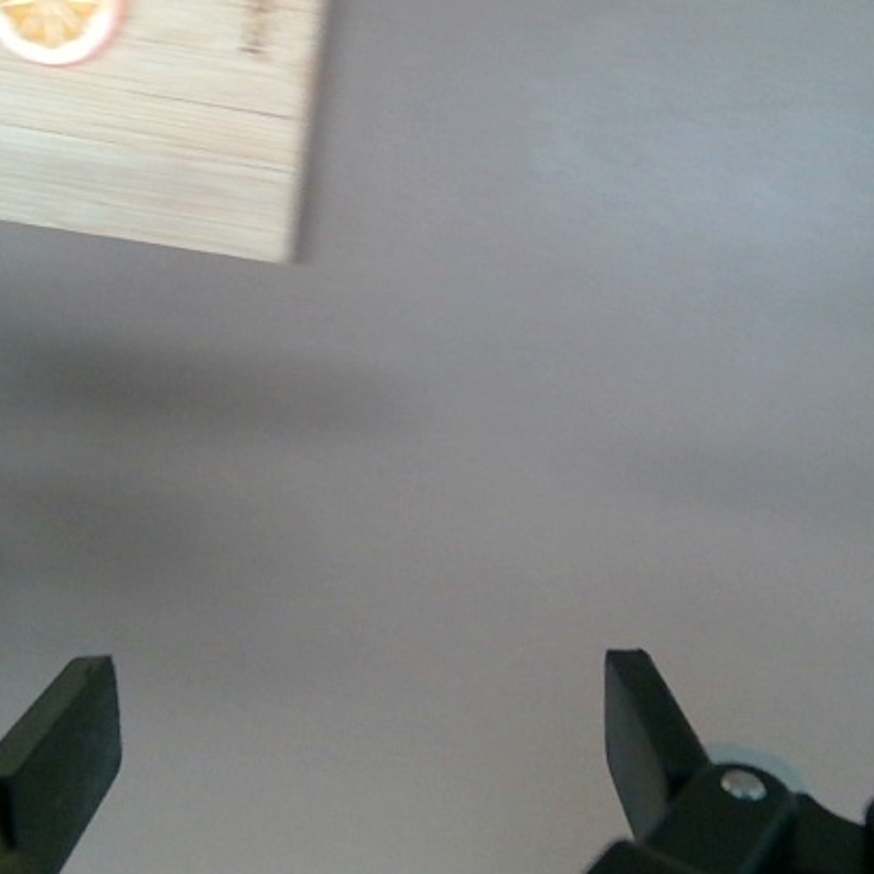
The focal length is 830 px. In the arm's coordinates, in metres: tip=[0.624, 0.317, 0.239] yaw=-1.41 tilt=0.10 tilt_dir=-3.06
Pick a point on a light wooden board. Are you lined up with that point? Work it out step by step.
Light wooden board: at (167, 139)
Going straight down, the gripper lands at: (393, 386)
Offset right in the image ~ -0.096 m
Offset up in the image ~ 0.116 m
Image right, in the arm's axes = (cos(yaw), sin(yaw)) = (cos(-1.41), sin(-1.41)) = (0.160, -0.987)
Image up, in the arm's axes = (-sin(yaw), cos(yaw)) = (0.987, 0.160)
Move = offset right * image right + offset up * image up = -0.096 * (0.160, -0.987) + 0.116 * (0.987, 0.160) = (0.099, 0.113) m
Goal = tip + move = (0.624, 0.317) + (0.099, 0.113) = (0.723, 0.430) m
Length of the move = sqrt(0.099**2 + 0.113**2) = 0.150 m
Lined up (within 0.02 m)? 0.150 >= 0.02, so no
